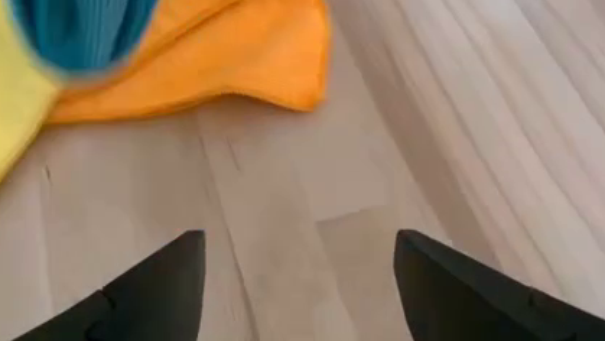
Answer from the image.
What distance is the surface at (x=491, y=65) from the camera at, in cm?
34 cm
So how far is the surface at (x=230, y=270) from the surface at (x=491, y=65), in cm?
23 cm
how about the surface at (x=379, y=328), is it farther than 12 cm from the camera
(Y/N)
Y
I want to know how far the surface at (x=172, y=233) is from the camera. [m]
0.25 m
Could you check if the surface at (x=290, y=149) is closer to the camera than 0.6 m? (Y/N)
Y
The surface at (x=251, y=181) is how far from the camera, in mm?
268 mm
